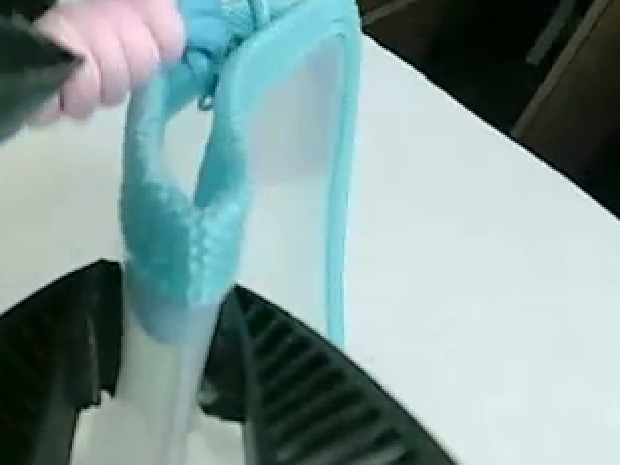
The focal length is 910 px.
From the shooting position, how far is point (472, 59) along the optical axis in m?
2.08

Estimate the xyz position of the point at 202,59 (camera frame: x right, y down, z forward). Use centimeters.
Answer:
(-1.9, -3.1, 15.8)

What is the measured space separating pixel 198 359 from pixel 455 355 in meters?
0.27

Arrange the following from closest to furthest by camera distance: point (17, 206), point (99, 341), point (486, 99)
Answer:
point (99, 341)
point (17, 206)
point (486, 99)

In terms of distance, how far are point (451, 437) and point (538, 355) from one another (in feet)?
0.22

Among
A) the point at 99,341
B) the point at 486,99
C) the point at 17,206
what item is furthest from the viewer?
the point at 486,99

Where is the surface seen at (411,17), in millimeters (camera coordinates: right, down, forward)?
(201, -427, 1813)

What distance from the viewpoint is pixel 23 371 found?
4.41 inches

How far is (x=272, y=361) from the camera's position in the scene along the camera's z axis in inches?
4.67

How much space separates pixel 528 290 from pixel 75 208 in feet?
0.68

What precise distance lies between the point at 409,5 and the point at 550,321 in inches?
56.66

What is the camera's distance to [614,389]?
0.41m

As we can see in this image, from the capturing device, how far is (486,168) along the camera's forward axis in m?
0.49

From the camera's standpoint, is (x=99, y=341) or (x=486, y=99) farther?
(x=486, y=99)

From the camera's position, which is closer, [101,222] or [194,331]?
[194,331]

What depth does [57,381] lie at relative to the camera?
0.11m

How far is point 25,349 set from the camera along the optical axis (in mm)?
116

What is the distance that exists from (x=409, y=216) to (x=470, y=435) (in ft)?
0.38

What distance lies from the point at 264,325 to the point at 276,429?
26mm

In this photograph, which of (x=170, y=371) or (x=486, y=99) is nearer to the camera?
(x=170, y=371)

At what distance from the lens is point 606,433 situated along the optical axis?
38.7 cm

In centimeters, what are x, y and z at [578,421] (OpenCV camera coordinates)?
(10.6, 7.5, 38.6)

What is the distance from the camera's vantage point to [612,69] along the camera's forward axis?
4.661 ft
